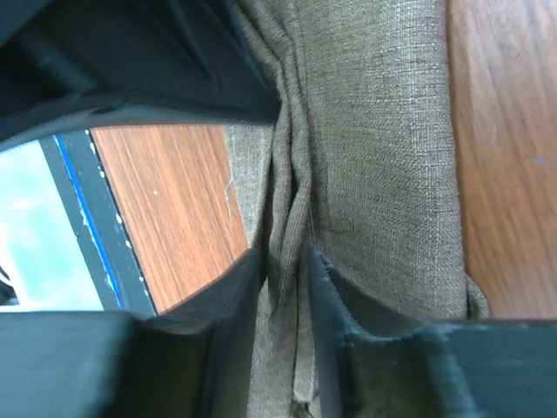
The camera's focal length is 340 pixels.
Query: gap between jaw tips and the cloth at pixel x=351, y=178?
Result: Roughly 4.5 centimeters.
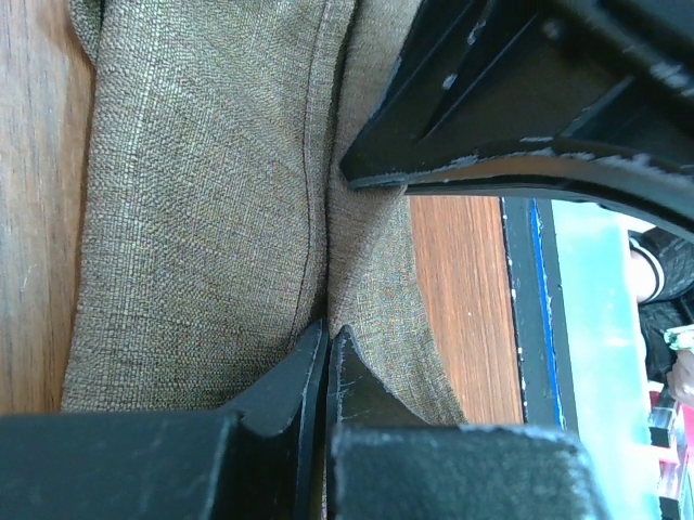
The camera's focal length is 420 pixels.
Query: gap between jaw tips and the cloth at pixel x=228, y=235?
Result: Roughly 5.1 centimeters.
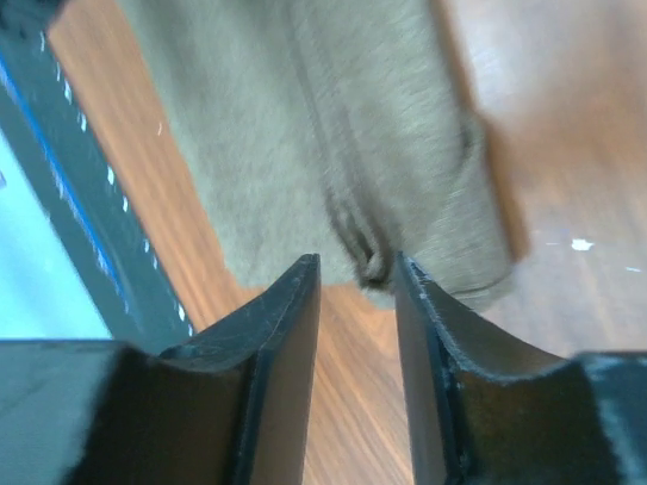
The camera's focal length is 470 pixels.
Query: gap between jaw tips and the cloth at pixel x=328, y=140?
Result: Roughly 10.1 centimeters.
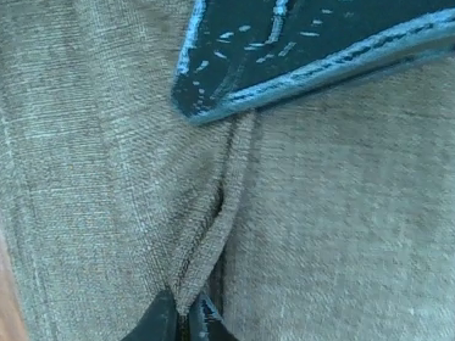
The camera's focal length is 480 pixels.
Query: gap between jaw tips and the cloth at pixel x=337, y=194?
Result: Roughly 5.7 centimeters.
